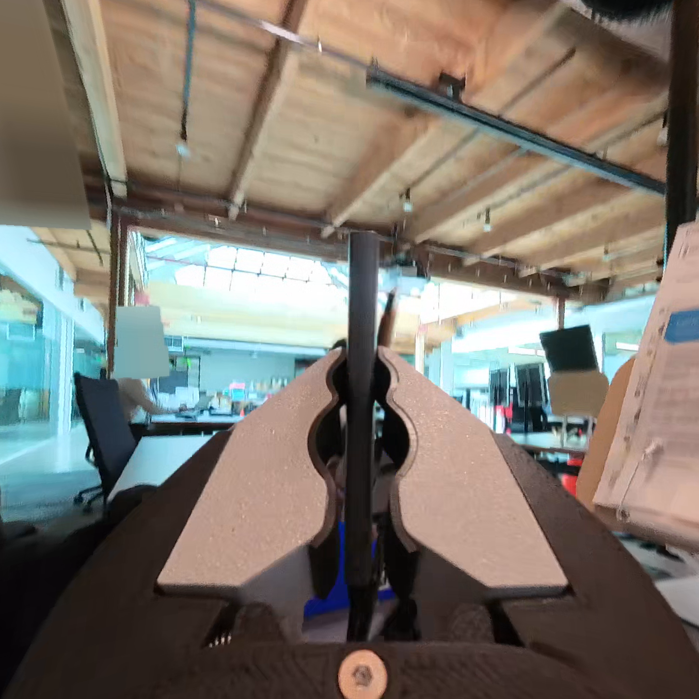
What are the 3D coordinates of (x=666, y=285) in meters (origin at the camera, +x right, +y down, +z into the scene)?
(0.432, -0.080, 0.565)

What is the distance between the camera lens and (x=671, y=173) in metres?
0.85

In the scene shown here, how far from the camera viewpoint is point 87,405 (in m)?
1.21

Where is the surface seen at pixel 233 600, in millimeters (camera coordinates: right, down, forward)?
(-17, 38, 59)

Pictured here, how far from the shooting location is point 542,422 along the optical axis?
3.44 meters

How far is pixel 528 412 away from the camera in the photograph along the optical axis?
3.02 m

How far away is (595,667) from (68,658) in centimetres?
6.9

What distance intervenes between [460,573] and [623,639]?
0.02 metres

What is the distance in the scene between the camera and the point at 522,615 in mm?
55

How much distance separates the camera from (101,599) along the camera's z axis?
2.32 inches

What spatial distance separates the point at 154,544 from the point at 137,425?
3.62 meters

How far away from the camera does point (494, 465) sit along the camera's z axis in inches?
3.24

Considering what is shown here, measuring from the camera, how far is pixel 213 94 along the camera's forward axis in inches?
148.95

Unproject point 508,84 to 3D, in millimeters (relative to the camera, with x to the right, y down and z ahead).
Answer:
(1264, -2052, 3490)

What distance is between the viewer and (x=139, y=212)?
16.610ft
